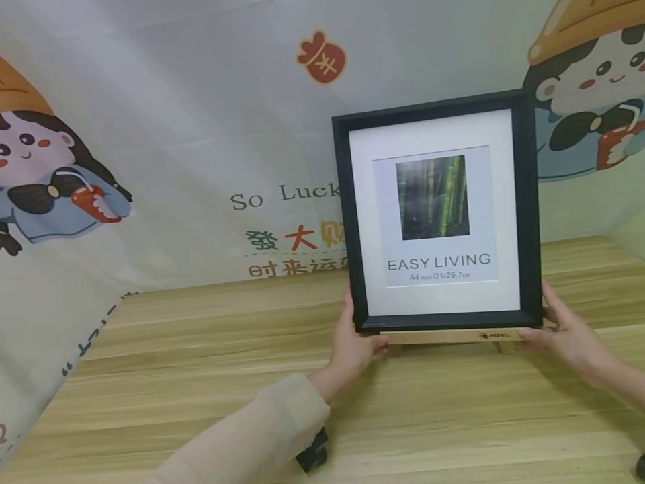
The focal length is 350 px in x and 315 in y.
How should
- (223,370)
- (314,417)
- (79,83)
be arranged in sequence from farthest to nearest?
(223,370) > (79,83) > (314,417)

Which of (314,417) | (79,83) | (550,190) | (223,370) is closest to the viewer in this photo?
(314,417)

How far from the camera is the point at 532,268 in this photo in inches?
17.90

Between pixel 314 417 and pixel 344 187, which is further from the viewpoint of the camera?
pixel 344 187

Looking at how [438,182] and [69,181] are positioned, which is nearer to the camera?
[438,182]

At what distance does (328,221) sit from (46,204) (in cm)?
46.4

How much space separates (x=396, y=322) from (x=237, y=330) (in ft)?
0.938

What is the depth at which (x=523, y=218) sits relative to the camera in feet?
1.479

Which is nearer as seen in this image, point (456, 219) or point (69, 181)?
point (456, 219)

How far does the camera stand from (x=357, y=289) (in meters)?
0.495

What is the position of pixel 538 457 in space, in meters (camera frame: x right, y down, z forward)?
(0.228, 0.254, 0.380)

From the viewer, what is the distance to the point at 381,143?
0.468m

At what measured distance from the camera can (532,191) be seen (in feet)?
1.435

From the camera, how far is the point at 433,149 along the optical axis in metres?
0.459

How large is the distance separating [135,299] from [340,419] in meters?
0.524

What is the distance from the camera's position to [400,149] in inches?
18.25

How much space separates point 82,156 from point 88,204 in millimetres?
104

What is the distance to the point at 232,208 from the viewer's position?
58.0 cm

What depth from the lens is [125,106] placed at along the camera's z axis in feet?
1.491

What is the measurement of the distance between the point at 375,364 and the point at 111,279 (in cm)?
55.2

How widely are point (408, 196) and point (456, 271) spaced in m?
0.130

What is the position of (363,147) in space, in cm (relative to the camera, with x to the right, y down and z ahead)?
(5.6, -14.2, 47.2)

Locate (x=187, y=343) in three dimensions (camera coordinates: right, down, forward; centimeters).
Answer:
(-23.5, 19.7, 59.7)
